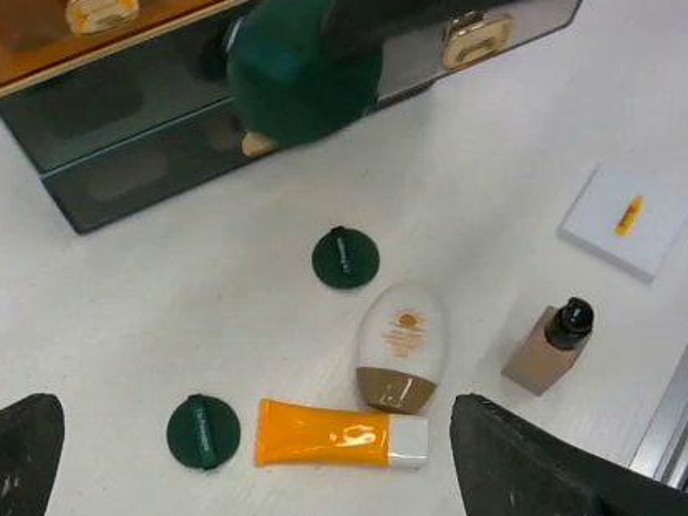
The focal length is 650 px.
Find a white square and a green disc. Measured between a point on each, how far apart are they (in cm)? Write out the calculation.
White square: at (634, 241), depth ≈ 48.3 cm
Green disc: at (203, 432), depth ≈ 44.6 cm
Gap in the image plane ≈ 34.7 cm
Depth gap = 48.3 - 44.6 = 3.7 cm
Distance = √(gap in the image plane² + depth gap²) = √(34.7² + 3.7²) = 34.9 cm
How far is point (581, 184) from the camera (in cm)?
51.4
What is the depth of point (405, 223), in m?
0.510
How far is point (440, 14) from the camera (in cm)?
19.7
